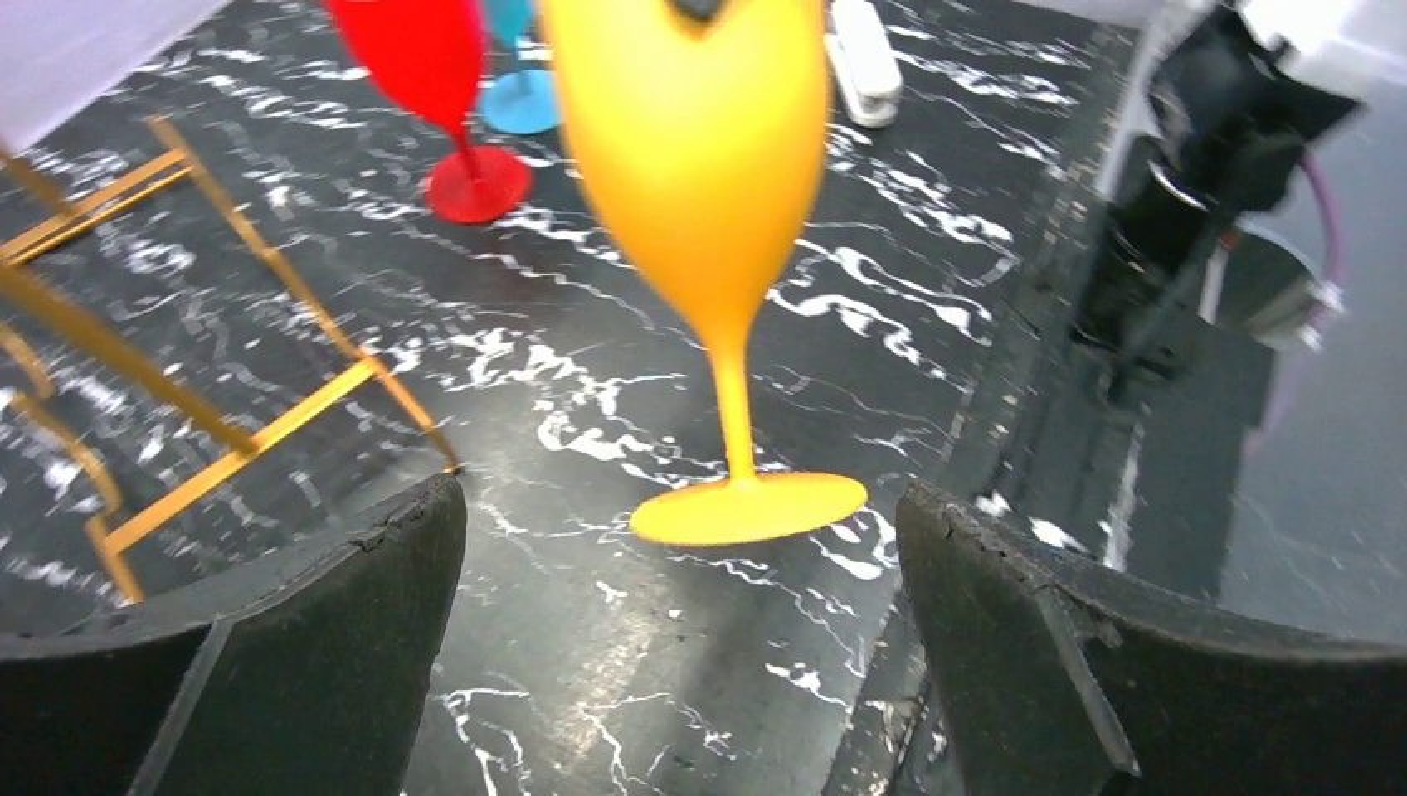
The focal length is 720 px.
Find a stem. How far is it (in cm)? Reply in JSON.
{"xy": [730, 357], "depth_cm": 21.8}
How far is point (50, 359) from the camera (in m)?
0.446
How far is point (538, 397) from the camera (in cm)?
42.7
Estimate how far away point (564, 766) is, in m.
0.330
